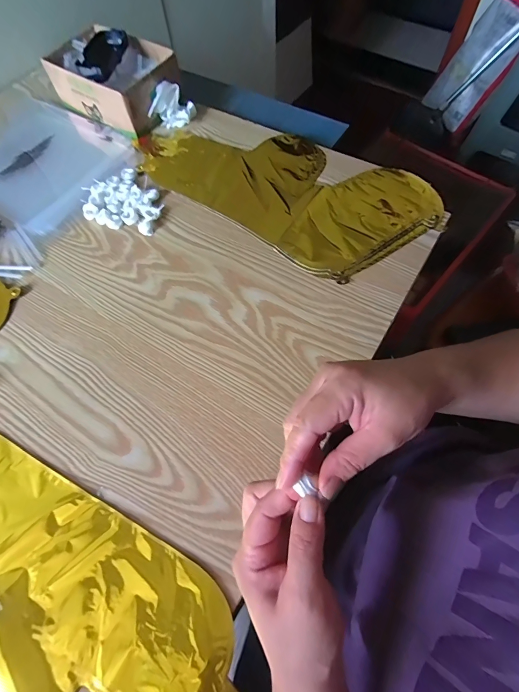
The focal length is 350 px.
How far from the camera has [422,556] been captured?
0.274m

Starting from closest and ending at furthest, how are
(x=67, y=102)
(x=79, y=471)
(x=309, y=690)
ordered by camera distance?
(x=309, y=690) < (x=79, y=471) < (x=67, y=102)

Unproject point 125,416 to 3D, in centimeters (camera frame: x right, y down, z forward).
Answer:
(-14.1, 7.4, 36.7)

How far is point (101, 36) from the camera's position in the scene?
0.571 m

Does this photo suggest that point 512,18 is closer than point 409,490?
No

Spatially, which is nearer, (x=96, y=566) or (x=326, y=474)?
(x=326, y=474)

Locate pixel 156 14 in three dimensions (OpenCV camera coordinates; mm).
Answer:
(-262, -845, 889)

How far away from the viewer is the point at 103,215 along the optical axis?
48.6 cm

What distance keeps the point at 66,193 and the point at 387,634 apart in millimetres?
647

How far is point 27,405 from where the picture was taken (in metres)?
0.377

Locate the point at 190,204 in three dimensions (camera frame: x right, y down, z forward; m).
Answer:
(-0.098, -0.203, 0.501)

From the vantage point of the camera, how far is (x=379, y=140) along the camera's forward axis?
0.946 metres

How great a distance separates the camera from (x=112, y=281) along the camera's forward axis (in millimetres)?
447

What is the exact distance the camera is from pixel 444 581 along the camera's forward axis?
9.40 inches

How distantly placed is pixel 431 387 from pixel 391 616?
7.30 inches

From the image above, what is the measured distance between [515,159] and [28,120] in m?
1.966

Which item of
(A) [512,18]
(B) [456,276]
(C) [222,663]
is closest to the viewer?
(C) [222,663]

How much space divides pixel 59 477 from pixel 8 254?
1.040ft

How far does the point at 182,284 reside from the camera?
1.431ft

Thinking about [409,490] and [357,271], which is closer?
[409,490]

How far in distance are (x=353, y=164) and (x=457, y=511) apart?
1.557ft

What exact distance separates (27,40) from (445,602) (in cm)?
132.8

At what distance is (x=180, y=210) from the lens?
0.495 metres
